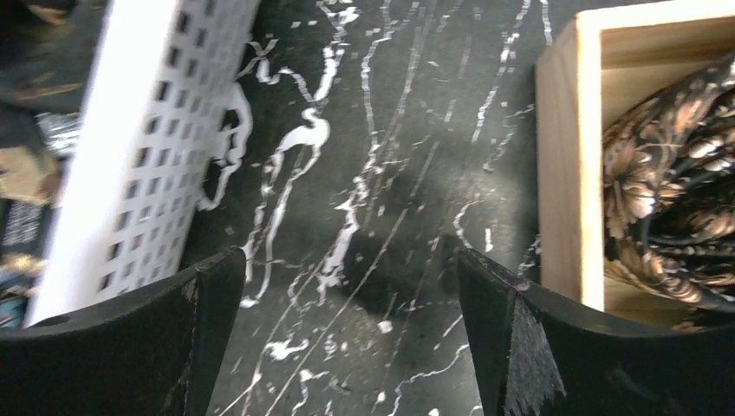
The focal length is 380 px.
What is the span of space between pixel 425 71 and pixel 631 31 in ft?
0.263

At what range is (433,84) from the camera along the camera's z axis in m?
0.175

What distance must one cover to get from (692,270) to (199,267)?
0.165 meters

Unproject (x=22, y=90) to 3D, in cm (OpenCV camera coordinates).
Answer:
(-12.5, -4.4, 13.5)

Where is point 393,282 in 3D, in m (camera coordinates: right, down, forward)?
(0.013, 0.034, 0.183)

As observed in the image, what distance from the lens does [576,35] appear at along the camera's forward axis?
0.121 metres

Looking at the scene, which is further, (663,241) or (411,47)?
(411,47)

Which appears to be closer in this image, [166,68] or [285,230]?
[166,68]

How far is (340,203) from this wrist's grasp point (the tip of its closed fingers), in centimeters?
4.2

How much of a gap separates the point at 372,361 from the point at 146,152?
13.7cm

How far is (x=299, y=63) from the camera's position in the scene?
184 millimetres

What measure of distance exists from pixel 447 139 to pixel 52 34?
0.554ft

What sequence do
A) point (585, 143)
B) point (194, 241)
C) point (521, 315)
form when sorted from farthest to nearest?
point (194, 241)
point (585, 143)
point (521, 315)

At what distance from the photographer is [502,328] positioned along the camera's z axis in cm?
10.1

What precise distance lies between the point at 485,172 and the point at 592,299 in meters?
0.073

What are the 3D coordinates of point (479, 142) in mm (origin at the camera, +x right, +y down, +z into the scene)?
(52, -32, 174)

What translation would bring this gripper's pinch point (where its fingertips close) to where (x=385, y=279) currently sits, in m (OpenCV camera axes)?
(0.016, 0.015, 0.034)

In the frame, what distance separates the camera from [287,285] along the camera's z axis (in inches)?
7.52

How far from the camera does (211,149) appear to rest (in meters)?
0.194

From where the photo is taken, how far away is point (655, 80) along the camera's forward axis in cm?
15.8

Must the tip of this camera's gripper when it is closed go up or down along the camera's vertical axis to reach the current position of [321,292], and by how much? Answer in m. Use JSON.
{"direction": "down", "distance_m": 0.023}

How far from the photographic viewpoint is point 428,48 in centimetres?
17.5

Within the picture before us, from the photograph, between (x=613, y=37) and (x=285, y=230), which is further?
(x=285, y=230)

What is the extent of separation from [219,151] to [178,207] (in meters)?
0.043

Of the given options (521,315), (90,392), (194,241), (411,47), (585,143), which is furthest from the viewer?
(194,241)

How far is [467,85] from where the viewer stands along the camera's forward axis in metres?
0.173

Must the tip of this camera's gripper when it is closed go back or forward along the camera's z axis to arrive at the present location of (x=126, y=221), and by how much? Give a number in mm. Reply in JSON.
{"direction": "back", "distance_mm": 31}
